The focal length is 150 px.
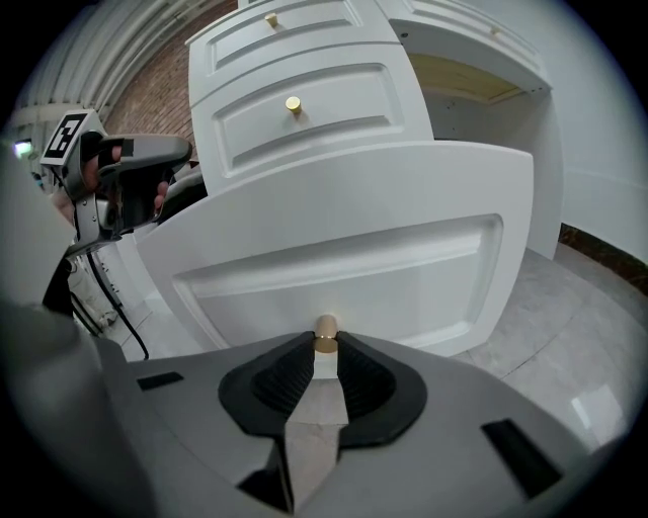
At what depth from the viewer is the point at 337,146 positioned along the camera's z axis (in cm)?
18.4

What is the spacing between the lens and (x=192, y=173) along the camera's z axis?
303 mm

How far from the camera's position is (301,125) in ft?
0.57

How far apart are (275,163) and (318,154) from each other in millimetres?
64

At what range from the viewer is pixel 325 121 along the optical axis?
0.561ft

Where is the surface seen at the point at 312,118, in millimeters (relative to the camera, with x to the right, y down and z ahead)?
(-19, -196, 170)

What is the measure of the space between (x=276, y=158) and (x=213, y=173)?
4.75 inches

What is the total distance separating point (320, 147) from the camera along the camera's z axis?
186 millimetres

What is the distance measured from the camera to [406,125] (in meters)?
0.16

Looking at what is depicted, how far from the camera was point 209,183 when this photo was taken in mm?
212

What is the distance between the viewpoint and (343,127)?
0.17 metres

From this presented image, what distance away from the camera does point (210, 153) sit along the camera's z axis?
0.19 metres

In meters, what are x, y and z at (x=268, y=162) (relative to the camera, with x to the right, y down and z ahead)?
(-0.085, -0.143, 0.198)

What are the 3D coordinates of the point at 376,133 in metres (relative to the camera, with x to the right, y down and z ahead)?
(0.070, -0.175, 0.172)
